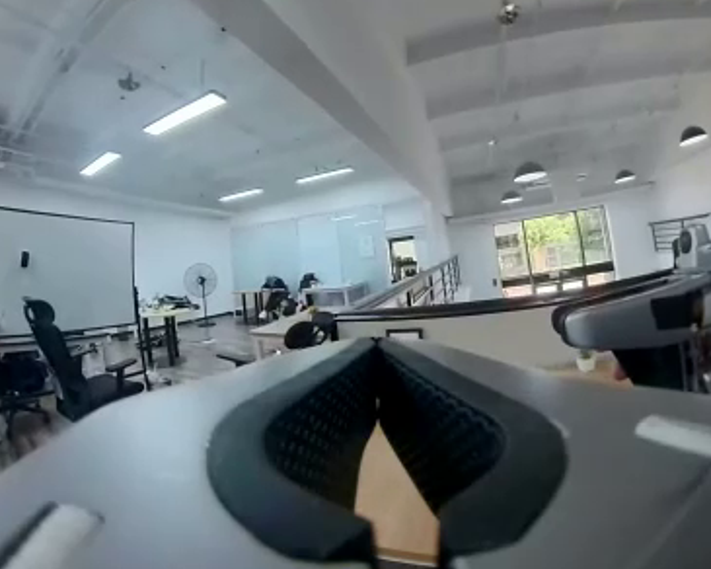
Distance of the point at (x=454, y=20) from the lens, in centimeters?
246.1 centimeters
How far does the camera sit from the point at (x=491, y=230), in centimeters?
615.4 centimeters
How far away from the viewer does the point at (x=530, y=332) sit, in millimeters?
1053 millimeters
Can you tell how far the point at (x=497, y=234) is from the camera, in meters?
6.109 meters
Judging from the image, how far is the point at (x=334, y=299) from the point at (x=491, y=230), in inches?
150.8 inches
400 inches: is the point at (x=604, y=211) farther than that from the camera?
No
